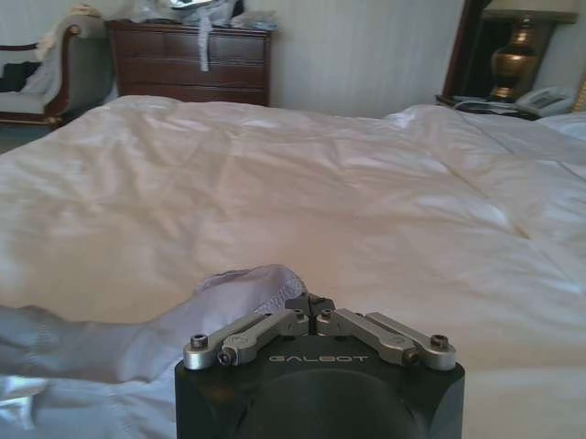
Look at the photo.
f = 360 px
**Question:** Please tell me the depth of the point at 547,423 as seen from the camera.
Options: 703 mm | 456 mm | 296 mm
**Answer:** 296 mm

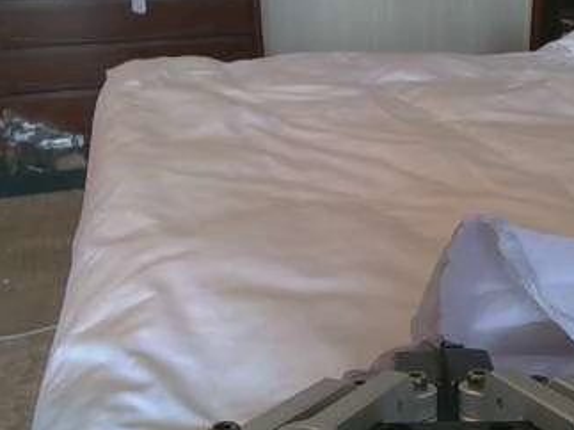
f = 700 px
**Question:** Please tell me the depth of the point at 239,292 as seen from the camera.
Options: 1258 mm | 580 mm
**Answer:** 580 mm

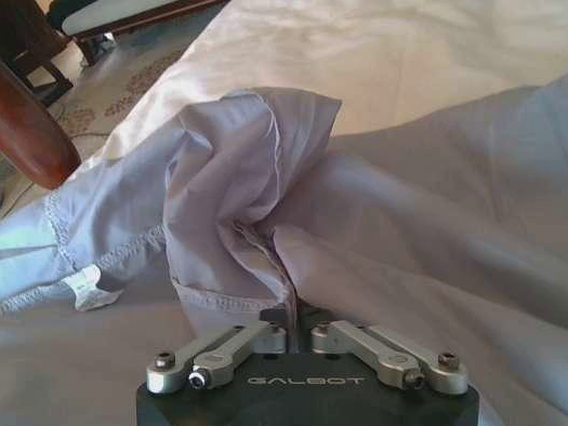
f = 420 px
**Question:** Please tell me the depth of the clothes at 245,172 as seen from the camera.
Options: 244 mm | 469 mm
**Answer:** 244 mm

